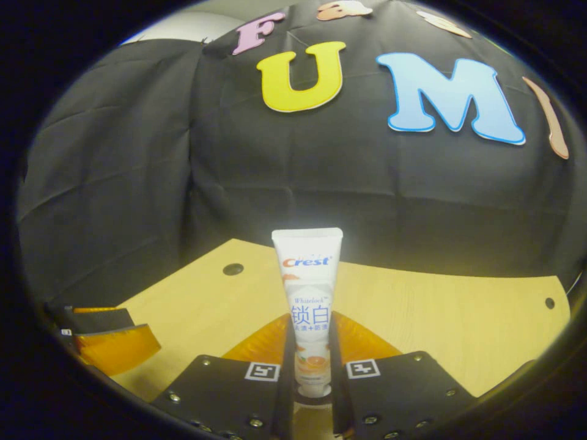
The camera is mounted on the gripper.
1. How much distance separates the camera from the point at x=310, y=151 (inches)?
19.9 inches, roughly.
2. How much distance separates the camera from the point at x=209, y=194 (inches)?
28.7 inches, roughly.
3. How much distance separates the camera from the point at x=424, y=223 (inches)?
15.4 inches, roughly.
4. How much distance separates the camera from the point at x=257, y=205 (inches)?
25.1 inches, roughly.
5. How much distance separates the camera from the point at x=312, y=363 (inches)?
4.5 inches, roughly.
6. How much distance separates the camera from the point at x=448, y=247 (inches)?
14.3 inches, roughly.
